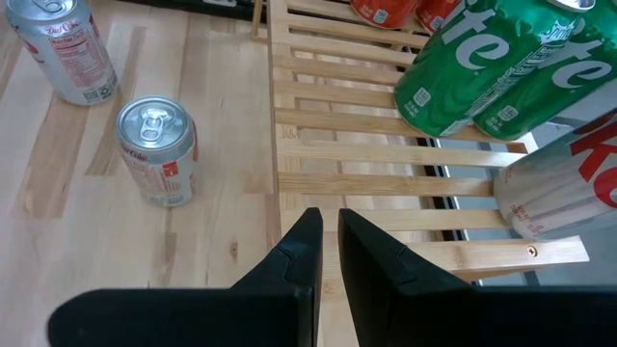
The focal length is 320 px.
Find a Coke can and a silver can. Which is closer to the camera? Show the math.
Coke can: at (555, 187), depth ≈ 20.1 cm
Silver can: at (52, 23), depth ≈ 27.4 cm
Depths: 20.1 < 27.4
Answer: Coke can
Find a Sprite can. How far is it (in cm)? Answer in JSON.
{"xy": [497, 37], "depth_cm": 17.5}
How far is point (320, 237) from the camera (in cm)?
8.1
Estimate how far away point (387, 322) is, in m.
0.062
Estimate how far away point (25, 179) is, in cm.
32.0
